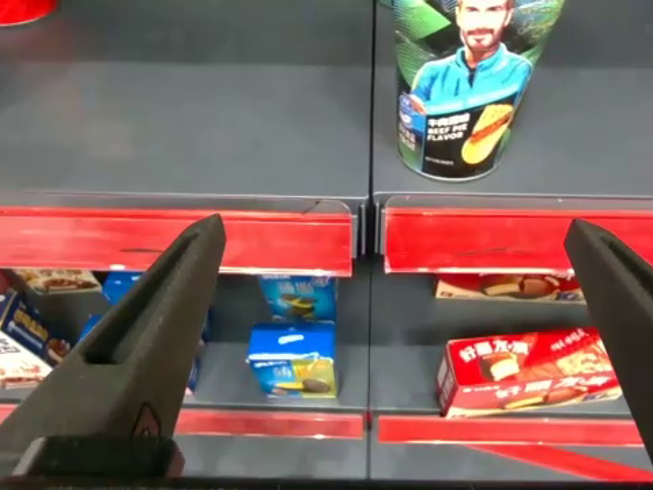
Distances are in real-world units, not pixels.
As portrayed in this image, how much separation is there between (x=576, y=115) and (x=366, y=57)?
156 millimetres

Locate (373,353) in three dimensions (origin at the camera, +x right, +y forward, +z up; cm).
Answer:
(6.6, 61.4, -15.1)

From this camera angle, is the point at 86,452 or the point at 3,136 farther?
the point at 3,136

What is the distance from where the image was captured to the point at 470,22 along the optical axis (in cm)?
18.7

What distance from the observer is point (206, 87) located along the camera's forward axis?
0.329 metres

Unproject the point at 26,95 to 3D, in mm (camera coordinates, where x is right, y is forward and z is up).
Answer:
(-216, 340, 108)

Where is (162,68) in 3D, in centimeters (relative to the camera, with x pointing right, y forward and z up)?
(-12.4, 34.8, 13.4)

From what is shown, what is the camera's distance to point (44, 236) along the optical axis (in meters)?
0.279

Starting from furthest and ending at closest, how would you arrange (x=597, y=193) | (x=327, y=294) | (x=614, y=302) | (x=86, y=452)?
(x=327, y=294) > (x=597, y=193) > (x=614, y=302) > (x=86, y=452)

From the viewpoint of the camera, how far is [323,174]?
26.7 cm

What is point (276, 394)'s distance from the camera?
583 millimetres

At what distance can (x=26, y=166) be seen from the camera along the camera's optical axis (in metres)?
0.292

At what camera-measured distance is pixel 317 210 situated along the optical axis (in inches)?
10.17

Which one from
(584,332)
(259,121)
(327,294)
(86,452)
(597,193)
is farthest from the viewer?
(327,294)

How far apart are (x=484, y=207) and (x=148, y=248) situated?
199 millimetres

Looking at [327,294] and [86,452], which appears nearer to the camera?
[86,452]

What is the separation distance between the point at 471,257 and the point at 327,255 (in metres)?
0.084

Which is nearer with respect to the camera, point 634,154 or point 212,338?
point 634,154

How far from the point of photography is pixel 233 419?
604 mm

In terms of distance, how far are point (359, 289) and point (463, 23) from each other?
1.693ft

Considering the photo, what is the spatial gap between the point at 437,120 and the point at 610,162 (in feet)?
0.385

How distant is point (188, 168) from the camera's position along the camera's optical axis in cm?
28.1

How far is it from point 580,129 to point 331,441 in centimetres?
50.3
